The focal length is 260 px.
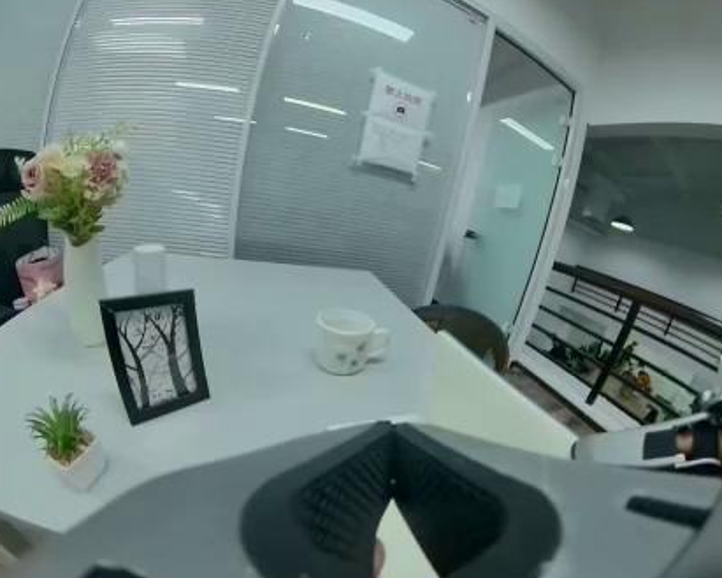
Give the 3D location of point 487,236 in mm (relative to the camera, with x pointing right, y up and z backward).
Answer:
(1154, 491, -2231)

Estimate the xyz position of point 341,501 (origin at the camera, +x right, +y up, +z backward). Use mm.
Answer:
(-7, -63, -66)

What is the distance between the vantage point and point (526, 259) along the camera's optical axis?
1821 millimetres

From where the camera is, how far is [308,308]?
2.274 feet

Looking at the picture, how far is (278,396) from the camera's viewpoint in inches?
14.63

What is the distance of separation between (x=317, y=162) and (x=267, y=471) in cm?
128.2

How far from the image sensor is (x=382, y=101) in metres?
1.116

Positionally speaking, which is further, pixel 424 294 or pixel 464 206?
pixel 464 206

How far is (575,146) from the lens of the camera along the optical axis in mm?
1422

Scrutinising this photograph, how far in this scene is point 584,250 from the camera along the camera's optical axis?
4.133m

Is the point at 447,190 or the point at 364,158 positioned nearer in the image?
the point at 364,158

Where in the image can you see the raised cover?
[494,404]

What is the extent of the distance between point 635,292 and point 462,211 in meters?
1.690

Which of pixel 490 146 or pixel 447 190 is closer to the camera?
pixel 447 190

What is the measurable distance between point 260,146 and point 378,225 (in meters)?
0.676

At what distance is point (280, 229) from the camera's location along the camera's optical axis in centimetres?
122.4

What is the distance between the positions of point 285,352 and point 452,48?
1.655 meters

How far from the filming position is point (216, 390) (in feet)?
1.160
